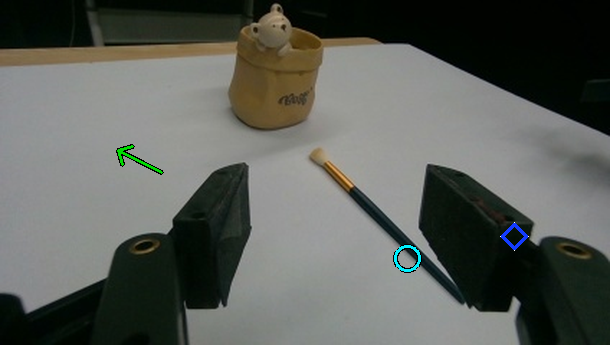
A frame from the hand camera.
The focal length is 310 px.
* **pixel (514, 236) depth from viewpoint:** 2.7 inches.
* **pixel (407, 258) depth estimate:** 8.2 inches.
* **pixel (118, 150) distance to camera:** 9.1 inches.
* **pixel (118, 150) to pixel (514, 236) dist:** 9.8 inches.
